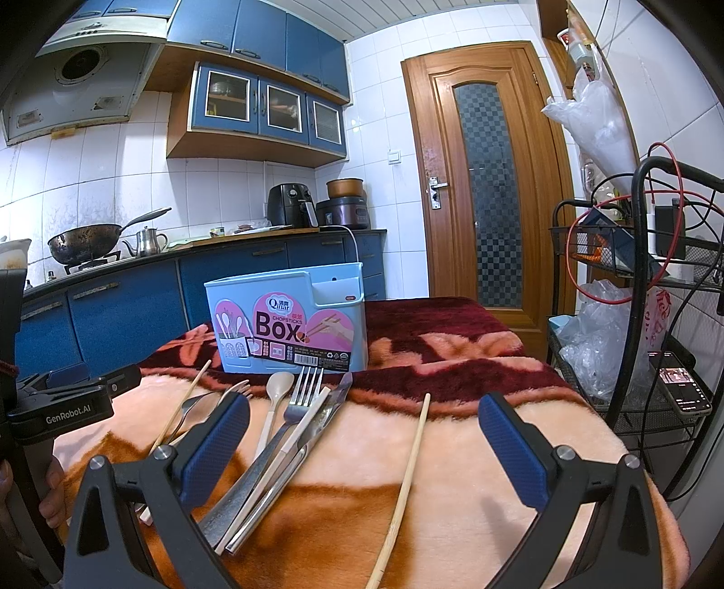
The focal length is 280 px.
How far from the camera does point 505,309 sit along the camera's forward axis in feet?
4.47

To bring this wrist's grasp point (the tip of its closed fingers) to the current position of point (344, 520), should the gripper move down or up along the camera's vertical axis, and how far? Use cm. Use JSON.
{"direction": "down", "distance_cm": 7.2}

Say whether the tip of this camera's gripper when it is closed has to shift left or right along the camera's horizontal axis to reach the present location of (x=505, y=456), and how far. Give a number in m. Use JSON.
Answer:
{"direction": "right", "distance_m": 0.049}

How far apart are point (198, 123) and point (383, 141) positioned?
3.638ft

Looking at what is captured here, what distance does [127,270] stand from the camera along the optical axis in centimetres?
56.5

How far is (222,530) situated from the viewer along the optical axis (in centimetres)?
9.6

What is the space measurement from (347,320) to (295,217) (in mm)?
1195

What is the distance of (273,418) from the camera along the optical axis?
0.21 m

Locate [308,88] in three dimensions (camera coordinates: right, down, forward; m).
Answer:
(-0.323, -1.344, 1.222)

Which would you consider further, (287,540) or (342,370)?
(342,370)

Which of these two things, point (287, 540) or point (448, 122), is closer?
point (287, 540)

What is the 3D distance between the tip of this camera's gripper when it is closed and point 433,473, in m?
0.07

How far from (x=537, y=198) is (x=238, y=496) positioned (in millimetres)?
1548

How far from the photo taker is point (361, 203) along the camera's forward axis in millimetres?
1556

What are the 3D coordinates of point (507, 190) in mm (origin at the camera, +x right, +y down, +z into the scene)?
(745, -638, 1186)

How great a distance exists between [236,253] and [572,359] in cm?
97.3

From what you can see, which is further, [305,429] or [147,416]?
[147,416]

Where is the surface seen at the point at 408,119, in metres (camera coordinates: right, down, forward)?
(0.275, -1.176, 1.361)

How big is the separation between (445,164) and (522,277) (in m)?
0.72

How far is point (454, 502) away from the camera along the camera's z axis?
120 mm

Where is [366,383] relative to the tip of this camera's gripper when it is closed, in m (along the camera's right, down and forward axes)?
(0.002, 0.030, 0.137)

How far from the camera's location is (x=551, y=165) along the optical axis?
3.342 feet

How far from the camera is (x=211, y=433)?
0.07m

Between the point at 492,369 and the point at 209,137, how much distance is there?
1.35 metres

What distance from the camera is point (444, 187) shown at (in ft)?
4.33

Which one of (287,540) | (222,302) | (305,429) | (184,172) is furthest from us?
(184,172)

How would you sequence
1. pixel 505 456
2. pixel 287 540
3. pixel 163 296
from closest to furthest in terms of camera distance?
pixel 505 456, pixel 287 540, pixel 163 296
